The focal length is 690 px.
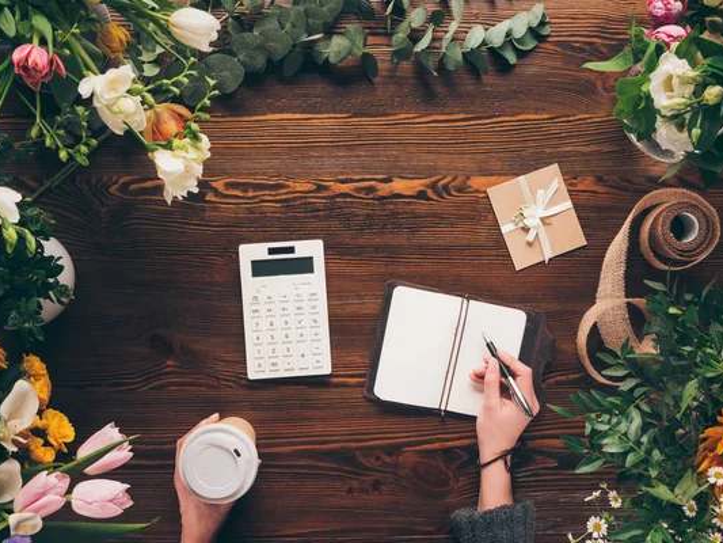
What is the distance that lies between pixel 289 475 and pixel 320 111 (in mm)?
629

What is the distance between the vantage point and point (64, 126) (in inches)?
44.0

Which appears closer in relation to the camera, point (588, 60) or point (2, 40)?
point (2, 40)

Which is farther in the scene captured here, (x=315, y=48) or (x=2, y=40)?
(x=315, y=48)

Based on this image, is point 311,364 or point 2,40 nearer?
point 2,40

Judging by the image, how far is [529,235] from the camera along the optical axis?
1.19 metres

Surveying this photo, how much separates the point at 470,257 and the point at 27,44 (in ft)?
2.48

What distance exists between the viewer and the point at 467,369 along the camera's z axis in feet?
3.93

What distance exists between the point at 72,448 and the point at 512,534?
2.47 feet

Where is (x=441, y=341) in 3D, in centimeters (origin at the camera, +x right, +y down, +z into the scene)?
(14, 12, 120)

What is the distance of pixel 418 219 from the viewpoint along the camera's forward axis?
120 centimetres

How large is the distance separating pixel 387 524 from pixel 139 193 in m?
0.71

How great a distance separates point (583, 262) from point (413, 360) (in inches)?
13.7

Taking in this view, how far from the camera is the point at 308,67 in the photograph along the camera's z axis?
119 centimetres

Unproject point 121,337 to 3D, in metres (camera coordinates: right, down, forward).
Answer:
(-0.41, 0.11, 1.19)

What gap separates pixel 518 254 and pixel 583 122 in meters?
0.26

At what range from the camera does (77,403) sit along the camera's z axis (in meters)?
1.18

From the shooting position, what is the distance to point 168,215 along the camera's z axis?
118cm

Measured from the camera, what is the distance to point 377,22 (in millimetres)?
1193

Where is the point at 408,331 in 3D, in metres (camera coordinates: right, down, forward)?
(0.08, 0.10, 1.20)

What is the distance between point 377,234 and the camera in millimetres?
1200
